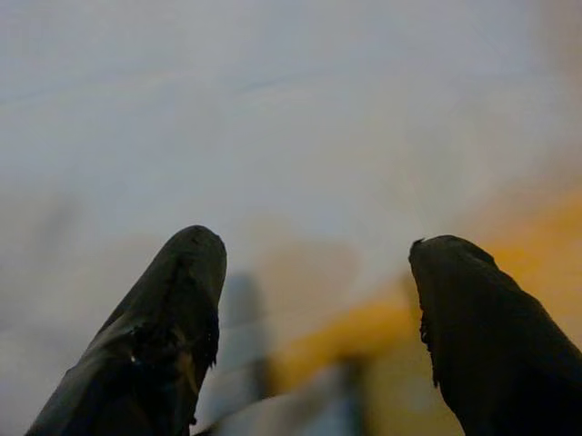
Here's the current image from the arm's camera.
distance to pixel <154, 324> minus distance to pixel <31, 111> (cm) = -8.8
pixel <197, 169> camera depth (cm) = 14.5
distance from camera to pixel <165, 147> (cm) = 14.8
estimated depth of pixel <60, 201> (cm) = 14.1
